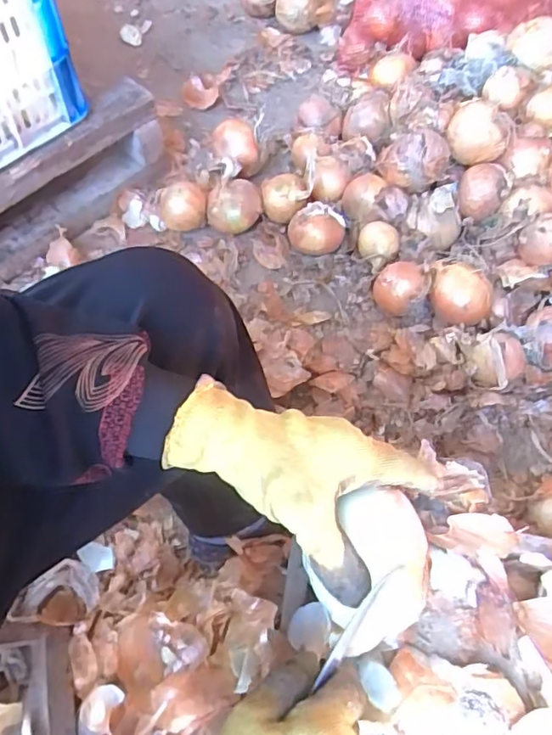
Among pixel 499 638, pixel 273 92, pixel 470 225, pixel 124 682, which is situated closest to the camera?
pixel 499 638

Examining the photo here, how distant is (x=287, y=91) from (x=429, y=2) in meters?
0.30

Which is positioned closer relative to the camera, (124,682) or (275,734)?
(275,734)

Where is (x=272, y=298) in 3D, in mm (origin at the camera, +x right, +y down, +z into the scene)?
(-6, -106, 831)

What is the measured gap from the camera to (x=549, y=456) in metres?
0.71

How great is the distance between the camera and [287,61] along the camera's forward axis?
3.698ft

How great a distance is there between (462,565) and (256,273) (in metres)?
0.58

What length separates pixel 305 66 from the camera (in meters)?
1.12

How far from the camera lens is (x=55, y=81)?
0.72 meters

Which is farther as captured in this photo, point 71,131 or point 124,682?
point 71,131

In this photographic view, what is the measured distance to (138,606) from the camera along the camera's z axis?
584mm

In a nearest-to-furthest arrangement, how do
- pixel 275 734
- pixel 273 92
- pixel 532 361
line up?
pixel 275 734 → pixel 532 361 → pixel 273 92

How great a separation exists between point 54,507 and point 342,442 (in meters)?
0.17

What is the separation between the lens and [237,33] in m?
1.19

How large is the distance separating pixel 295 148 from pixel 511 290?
17.26 inches

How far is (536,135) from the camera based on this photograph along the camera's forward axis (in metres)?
0.80

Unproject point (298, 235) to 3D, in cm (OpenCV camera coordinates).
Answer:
(3.4, -20.1, 83.1)

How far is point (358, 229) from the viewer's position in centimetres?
86.8

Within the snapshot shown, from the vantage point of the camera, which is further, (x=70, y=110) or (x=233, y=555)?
(x=70, y=110)

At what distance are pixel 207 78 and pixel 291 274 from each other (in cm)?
50.0

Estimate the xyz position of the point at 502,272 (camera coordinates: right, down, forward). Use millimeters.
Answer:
(321, -134, 775)

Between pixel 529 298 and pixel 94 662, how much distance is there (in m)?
0.71

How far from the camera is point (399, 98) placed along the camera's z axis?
0.89 m
